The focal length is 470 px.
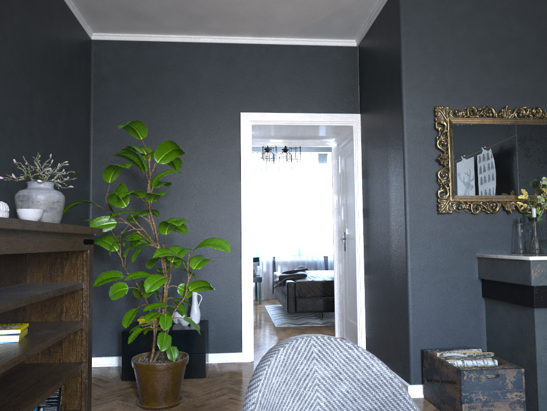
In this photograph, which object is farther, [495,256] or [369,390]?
[495,256]

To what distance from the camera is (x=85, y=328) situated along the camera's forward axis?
9.20 ft

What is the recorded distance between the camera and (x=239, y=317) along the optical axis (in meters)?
4.32

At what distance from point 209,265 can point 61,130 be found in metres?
1.67

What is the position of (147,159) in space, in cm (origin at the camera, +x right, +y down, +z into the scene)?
(-89, -38, 336)

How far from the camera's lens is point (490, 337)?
3.29 m

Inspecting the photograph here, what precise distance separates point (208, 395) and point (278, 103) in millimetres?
2625

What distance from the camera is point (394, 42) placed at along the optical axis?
3555 millimetres

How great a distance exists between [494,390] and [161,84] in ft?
11.8

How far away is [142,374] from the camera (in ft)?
10.0

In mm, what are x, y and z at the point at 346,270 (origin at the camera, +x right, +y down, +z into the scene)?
(801, 625, 5167)

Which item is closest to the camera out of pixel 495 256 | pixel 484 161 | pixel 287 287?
pixel 495 256

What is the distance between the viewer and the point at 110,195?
2.92 metres

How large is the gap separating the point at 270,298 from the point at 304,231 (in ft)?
4.63

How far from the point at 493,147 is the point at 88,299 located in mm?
2917

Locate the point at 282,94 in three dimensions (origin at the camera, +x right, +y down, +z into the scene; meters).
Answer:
(0.08, -1.12, 4.48)

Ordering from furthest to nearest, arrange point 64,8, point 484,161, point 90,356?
point 64,8
point 484,161
point 90,356

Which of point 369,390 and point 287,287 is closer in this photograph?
point 369,390

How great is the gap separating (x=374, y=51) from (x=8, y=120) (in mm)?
2867

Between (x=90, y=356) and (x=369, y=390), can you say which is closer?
(x=369, y=390)

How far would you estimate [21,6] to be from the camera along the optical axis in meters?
2.90

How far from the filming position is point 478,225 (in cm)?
338

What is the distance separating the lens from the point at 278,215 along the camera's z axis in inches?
354
